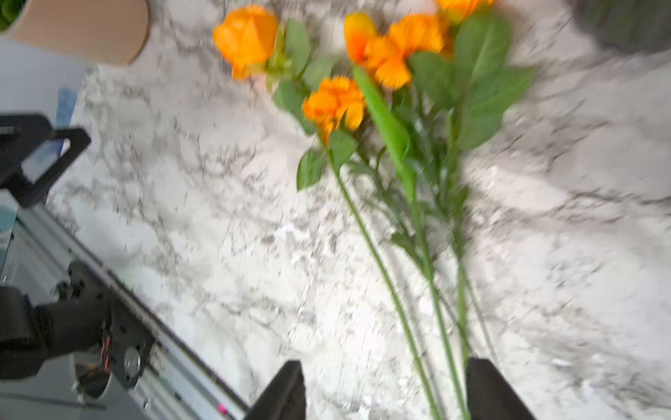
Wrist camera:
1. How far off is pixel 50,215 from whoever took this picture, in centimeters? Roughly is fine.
60
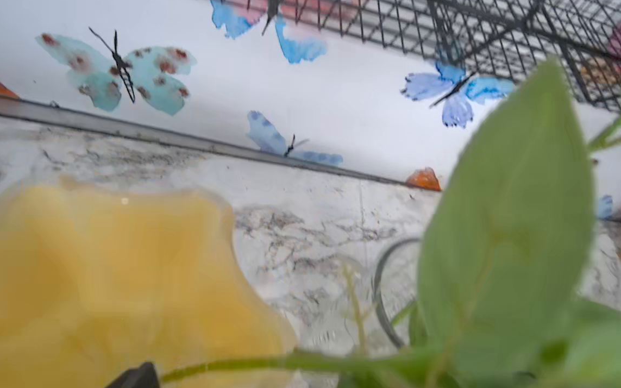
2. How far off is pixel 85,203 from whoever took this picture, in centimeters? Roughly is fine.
16
